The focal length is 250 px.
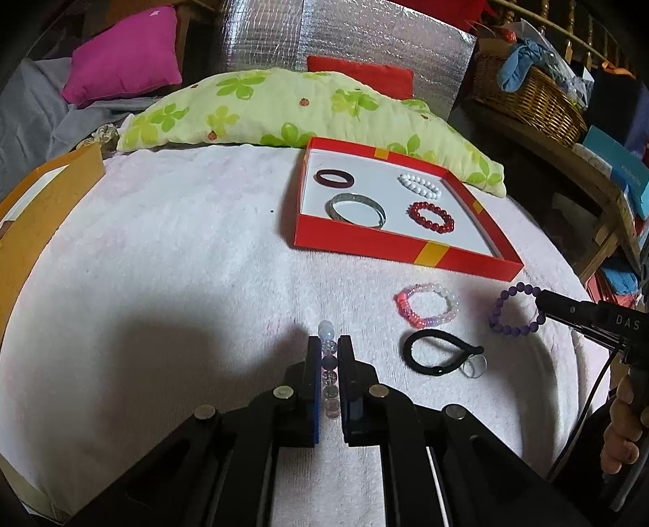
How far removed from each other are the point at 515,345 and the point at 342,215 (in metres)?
0.22

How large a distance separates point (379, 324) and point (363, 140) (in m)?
0.37

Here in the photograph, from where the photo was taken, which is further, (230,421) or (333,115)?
(333,115)

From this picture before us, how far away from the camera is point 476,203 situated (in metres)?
0.34

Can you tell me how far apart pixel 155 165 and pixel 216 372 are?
1.128ft

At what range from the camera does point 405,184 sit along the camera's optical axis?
0.35 meters

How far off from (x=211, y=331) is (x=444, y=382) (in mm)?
162

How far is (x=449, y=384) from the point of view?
0.15 m

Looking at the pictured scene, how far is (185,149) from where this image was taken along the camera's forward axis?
1.203ft

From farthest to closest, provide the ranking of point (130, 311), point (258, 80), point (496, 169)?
point (496, 169), point (258, 80), point (130, 311)

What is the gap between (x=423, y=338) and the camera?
0.562 feet

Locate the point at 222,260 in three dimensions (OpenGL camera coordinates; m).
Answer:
(-0.082, 0.003, -0.190)

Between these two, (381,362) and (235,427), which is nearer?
(235,427)

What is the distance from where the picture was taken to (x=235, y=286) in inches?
6.87

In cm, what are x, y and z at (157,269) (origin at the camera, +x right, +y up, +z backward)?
(-13.4, -0.3, -16.8)

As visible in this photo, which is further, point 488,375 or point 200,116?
point 200,116

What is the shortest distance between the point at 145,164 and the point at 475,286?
48.8 cm

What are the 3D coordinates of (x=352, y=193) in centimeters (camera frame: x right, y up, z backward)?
(3.3, 8.1, -28.2)

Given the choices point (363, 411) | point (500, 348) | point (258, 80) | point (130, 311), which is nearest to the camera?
point (363, 411)

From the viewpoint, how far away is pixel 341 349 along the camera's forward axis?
10.9 cm

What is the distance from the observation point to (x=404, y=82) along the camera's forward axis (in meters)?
0.76

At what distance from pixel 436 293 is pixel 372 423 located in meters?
0.17

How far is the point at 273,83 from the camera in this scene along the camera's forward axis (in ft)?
1.27
